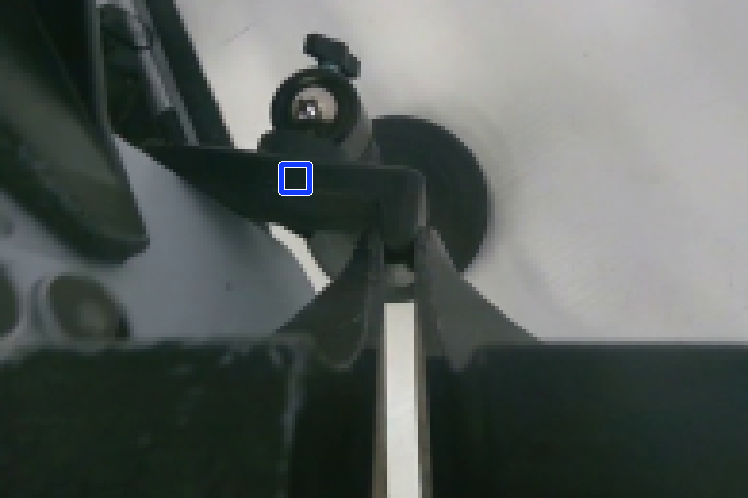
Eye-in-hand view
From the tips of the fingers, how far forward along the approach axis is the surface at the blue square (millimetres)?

5

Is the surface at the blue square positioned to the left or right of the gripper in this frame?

left

